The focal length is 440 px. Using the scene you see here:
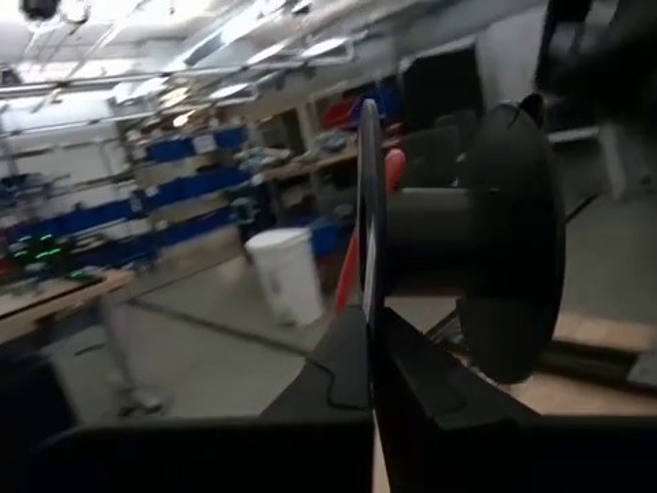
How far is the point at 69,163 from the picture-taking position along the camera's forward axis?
4.609 metres

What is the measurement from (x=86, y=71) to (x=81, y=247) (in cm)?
321.2

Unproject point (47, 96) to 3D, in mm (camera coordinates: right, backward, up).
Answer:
(-2964, -4706, 1580)

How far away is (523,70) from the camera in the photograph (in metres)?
4.364

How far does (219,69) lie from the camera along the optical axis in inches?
220.25

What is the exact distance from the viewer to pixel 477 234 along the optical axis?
114mm

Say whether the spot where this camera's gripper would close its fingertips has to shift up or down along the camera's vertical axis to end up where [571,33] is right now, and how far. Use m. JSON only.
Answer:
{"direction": "up", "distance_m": 0.113}

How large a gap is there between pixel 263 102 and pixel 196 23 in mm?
1125

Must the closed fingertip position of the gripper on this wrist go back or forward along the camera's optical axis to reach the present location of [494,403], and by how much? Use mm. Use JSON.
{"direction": "back", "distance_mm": 48}

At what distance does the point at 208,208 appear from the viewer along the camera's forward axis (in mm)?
5012

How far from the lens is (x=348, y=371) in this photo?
0.071 metres

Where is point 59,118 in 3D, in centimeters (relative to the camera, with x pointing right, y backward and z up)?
(-286.1, -475.0, 136.2)

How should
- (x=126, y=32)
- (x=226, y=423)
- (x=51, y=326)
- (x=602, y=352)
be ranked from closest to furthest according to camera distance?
(x=226, y=423) < (x=602, y=352) < (x=51, y=326) < (x=126, y=32)

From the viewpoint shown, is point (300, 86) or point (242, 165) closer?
point (242, 165)

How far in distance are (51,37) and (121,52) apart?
0.859 metres

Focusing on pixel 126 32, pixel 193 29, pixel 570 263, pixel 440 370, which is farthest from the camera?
pixel 193 29

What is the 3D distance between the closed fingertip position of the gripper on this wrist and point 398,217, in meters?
0.029

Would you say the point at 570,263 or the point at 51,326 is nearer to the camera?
the point at 51,326

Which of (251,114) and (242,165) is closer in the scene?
(242,165)

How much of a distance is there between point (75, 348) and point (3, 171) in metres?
3.014

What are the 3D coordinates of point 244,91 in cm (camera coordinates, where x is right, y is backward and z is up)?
(-106.5, -565.1, 197.0)

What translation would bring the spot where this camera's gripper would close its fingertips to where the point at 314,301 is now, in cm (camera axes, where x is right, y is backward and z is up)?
(-10.7, -284.8, -35.0)

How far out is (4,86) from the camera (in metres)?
4.452

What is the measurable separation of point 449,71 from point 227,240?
291.9 cm

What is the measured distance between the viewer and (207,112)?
214.71 inches

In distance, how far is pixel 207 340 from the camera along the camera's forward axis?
10.028 feet

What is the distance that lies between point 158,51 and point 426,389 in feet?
19.633
